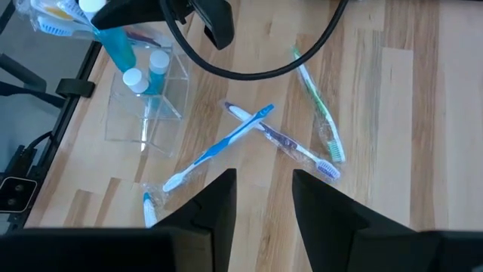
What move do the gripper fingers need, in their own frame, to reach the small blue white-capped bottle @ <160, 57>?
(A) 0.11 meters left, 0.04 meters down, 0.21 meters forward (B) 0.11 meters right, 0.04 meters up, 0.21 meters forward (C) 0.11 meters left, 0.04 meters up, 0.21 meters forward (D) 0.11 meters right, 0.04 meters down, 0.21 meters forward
(C) 0.11 meters left, 0.04 meters up, 0.21 meters forward
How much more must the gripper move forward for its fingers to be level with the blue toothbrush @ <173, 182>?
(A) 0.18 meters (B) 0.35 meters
(A) 0.18 meters
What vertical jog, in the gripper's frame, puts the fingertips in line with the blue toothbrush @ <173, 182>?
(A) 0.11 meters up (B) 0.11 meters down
(B) 0.11 meters down
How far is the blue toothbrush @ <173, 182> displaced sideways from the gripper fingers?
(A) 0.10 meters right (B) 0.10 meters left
(B) 0.10 meters left
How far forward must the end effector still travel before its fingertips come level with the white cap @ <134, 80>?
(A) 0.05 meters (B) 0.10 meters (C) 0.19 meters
(C) 0.19 meters
